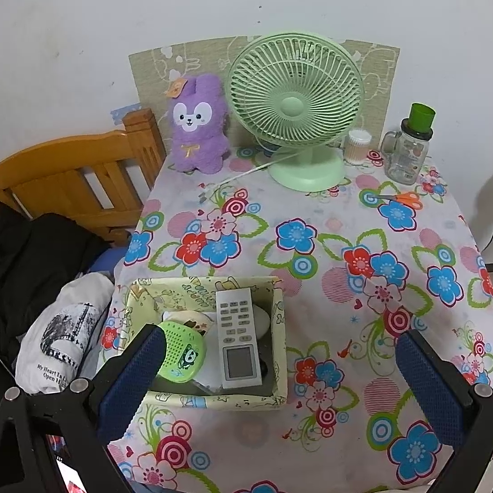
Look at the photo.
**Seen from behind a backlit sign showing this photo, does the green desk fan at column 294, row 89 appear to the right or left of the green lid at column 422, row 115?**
Right

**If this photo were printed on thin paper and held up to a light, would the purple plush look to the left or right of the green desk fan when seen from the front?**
Left

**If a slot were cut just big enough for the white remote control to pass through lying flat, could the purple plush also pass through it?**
No

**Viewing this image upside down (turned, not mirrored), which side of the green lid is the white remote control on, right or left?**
Right

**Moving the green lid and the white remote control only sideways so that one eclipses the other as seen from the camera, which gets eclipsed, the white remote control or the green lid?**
The green lid

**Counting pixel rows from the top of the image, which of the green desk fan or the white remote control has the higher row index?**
The white remote control

